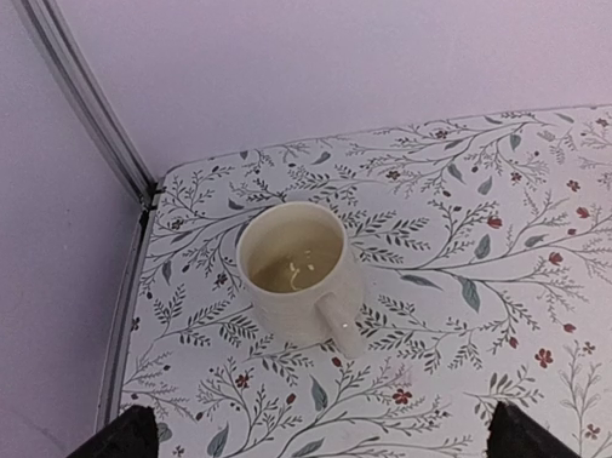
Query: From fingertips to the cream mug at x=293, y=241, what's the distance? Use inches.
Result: Approx. 11.1 inches
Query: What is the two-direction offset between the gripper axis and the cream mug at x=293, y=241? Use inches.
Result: Left by 1.0 inches, then down by 3.5 inches
